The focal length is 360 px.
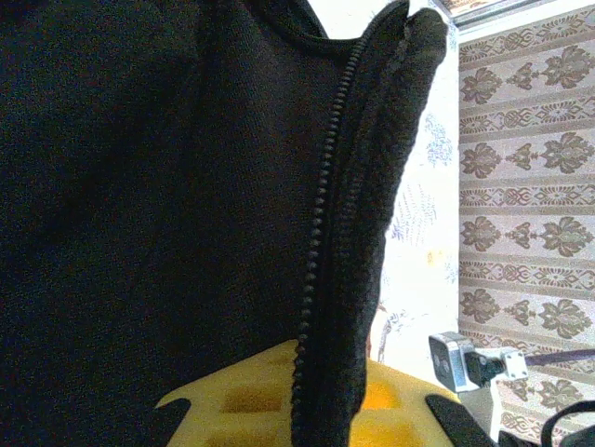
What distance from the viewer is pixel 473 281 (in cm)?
70.9

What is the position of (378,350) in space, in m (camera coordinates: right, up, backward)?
(0.097, -0.156, -0.447)

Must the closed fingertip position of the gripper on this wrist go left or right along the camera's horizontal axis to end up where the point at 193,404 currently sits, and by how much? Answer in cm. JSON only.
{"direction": "left", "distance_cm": 2.0}

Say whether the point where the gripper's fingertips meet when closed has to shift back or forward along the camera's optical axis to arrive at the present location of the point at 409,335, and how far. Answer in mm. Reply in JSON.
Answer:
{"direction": "forward", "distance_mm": 418}

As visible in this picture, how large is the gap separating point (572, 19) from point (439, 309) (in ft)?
1.73

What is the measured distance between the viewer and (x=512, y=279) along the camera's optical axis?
2.177 feet

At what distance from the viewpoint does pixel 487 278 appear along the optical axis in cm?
69.2

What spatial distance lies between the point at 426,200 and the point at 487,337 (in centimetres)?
34.3

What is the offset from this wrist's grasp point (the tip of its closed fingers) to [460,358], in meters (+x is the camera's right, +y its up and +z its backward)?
(0.125, -0.073, -0.192)

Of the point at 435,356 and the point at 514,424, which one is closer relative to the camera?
the point at 435,356

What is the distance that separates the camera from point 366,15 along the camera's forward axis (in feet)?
1.34

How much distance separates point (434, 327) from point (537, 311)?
0.700ft

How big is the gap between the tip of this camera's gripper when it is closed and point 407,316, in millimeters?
447

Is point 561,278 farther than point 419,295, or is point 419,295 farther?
point 561,278

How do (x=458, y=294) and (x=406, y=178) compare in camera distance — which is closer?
(x=406, y=178)

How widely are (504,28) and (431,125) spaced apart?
0.28 m

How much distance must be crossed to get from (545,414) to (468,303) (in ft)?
0.73

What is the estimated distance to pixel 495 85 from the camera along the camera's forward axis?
0.67 m

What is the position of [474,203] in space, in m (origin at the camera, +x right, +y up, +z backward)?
(0.339, 0.040, -0.703)

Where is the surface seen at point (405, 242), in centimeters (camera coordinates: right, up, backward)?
(14.4, -2.5, -49.6)

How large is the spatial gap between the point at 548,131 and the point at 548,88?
0.07 m

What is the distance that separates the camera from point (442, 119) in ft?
1.94

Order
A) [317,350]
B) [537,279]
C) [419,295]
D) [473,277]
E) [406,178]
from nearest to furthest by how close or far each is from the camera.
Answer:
[317,350] < [406,178] < [419,295] < [537,279] < [473,277]

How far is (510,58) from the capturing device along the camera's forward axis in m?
0.65

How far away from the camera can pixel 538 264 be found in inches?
25.05

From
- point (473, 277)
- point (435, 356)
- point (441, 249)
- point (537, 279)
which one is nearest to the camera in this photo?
point (435, 356)

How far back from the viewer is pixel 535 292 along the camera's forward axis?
640mm
